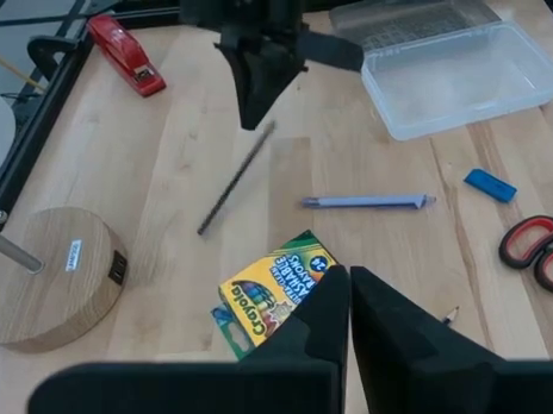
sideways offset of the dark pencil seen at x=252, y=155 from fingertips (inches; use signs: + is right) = -3.3
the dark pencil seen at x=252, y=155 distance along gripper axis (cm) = 35.6
